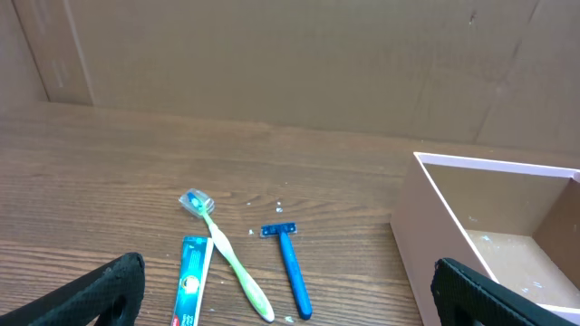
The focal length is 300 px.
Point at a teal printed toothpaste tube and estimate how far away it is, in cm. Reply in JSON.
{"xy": [198, 244], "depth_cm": 30.3}
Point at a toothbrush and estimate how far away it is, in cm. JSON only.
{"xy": [198, 204], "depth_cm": 34.7}
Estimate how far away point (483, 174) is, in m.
0.330
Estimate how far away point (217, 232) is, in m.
0.322
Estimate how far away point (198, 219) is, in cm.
35.0
